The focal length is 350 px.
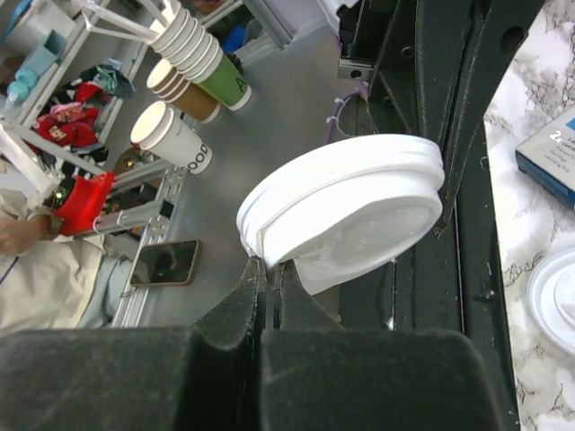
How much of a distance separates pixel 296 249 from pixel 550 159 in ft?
0.943

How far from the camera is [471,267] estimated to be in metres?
0.333

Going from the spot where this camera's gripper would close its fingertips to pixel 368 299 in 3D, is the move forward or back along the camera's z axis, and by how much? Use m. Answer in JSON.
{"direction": "forward", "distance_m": 0.222}

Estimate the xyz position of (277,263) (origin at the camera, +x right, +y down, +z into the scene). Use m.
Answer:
(-0.005, 0.017, 0.128)

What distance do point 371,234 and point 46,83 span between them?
8.099 ft

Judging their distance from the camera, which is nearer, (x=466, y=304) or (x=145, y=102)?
(x=466, y=304)

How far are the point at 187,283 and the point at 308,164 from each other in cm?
48.3

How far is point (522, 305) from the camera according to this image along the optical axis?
0.292m

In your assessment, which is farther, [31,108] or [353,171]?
[31,108]

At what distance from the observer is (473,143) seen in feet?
1.264

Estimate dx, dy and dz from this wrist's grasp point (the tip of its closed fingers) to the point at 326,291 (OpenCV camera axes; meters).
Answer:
(0.048, 0.066, 0.258)

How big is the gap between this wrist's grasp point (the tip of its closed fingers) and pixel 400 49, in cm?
11.2

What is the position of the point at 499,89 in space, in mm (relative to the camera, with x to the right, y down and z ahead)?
(235, -144, 392)

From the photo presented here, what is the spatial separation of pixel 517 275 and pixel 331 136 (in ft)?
0.986

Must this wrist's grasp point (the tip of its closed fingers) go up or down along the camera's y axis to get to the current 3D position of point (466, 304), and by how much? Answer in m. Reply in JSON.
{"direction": "down", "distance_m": 0.060}

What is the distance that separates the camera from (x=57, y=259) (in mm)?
1014

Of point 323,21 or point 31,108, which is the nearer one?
point 323,21

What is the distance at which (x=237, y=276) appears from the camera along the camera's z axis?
50.5cm

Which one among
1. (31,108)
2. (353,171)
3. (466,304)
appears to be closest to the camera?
(353,171)

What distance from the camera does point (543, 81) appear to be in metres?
0.366

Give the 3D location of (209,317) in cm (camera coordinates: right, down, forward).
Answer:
(-1.9, 2.4, 8.5)

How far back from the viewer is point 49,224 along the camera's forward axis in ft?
3.115

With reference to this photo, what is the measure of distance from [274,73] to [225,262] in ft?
1.289

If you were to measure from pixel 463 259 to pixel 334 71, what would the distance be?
0.384 meters

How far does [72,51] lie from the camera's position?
6.918 ft

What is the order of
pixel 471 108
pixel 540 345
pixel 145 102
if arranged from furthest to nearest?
pixel 145 102
pixel 540 345
pixel 471 108

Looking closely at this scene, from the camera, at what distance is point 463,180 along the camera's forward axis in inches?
14.77
